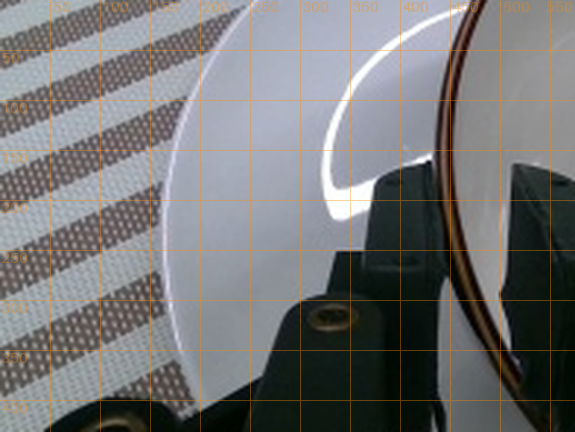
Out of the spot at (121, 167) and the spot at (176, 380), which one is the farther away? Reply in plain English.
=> The spot at (121, 167) lies farther out.
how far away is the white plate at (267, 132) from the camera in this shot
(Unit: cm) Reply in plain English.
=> Maybe 16.6 centimeters.
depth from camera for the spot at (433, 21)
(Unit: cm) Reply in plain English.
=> That's 17.7 centimeters.
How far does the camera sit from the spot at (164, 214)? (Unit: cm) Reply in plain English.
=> That's 15.5 centimeters.
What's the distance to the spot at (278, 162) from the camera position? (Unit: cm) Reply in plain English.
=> Depth: 16.4 centimeters.
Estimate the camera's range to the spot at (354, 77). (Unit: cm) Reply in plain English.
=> Around 17.2 centimeters.
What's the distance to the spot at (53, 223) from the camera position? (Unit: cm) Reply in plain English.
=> 17.8 centimeters from the camera.
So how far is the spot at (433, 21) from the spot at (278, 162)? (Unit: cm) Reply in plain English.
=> It's about 6.2 centimeters.
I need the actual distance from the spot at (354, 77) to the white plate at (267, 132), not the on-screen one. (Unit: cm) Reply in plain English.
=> I get 2.9 centimeters.
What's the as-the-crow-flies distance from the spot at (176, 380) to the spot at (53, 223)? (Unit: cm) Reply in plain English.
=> I'd say 5.5 centimeters.
